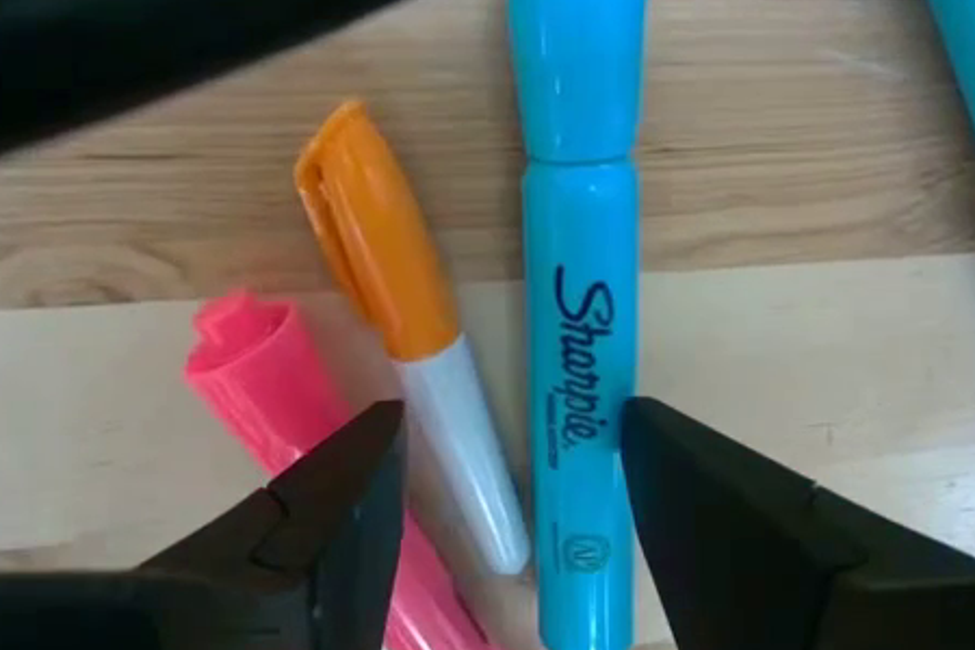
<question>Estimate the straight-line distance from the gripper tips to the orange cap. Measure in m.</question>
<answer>0.022</answer>
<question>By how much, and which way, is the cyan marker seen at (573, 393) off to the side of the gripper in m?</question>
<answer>0.008 to the right</answer>
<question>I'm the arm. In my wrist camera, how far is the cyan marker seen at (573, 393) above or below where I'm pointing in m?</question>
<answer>0.006 up</answer>
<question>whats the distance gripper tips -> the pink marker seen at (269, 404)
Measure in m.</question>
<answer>0.039</answer>
